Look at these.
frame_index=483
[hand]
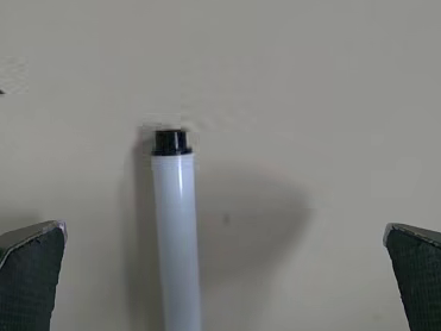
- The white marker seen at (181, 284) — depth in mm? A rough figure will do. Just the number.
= 110
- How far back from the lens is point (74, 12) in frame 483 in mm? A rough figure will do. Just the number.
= 108
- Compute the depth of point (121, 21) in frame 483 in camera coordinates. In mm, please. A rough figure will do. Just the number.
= 111
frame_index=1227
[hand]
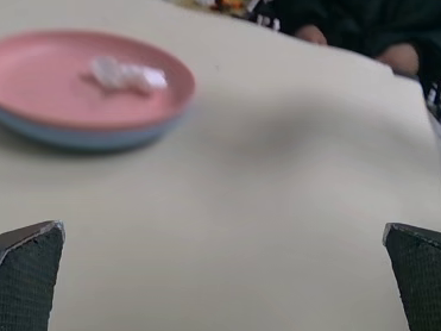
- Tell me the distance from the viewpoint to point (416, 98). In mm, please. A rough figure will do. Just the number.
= 611
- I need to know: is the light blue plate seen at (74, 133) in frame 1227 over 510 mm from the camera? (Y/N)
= N.
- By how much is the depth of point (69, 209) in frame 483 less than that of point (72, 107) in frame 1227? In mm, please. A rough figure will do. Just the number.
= 263
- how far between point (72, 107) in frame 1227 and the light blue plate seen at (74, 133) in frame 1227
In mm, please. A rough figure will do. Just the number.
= 61
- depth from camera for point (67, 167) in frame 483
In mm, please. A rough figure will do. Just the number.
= 110
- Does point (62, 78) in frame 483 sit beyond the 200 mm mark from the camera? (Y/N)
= N.
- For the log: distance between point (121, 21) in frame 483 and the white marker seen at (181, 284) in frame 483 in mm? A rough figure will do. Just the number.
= 64
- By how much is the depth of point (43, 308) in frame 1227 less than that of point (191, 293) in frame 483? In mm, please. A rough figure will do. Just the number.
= 25
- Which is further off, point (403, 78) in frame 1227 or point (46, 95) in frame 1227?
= point (403, 78) in frame 1227
